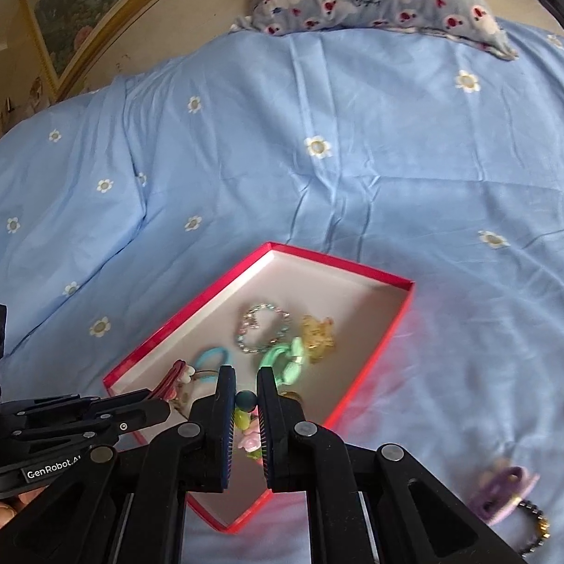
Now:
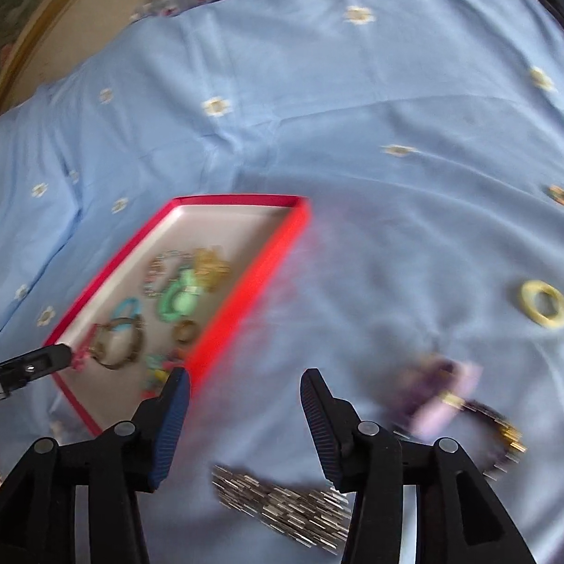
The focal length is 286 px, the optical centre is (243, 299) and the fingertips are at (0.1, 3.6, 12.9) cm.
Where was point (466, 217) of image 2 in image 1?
[548, 332]
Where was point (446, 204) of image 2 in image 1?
[534, 316]
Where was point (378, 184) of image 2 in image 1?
[476, 278]
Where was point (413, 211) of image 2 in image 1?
[506, 316]
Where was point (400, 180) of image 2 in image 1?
[494, 278]
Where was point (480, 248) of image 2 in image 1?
[552, 364]
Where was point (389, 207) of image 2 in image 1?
[487, 308]
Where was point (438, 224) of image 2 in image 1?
[524, 334]
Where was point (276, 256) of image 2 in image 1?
[386, 342]
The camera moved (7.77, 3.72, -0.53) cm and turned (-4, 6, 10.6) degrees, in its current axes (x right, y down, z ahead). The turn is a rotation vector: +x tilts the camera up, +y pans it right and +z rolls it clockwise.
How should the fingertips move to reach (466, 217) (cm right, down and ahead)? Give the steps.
Same point in image 1: (548, 332)
Lens distortion: too large to triangulate
Depth by eye ~ 18.2 cm
Right of the camera ~ 19.3 cm
Down from the camera ~ -7.1 cm
Offset = (right, down, depth) - fingertips = (19.3, -7.1, 18.2) - (0.1, 3.6, 12.9) = (19.2, -10.7, 5.3) cm
Between the fingers? no
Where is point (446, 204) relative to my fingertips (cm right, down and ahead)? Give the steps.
Same point in image 1: (534, 316)
Lens distortion: too large to triangulate
Depth by eye ~ 19.9 cm
Right of the camera ~ 18.4 cm
Down from the camera ~ -8.6 cm
Offset = (right, down, depth) - fingertips = (18.4, -8.6, 19.9) - (0.1, 3.6, 12.9) = (18.3, -12.2, 7.0) cm
Between the fingers? no
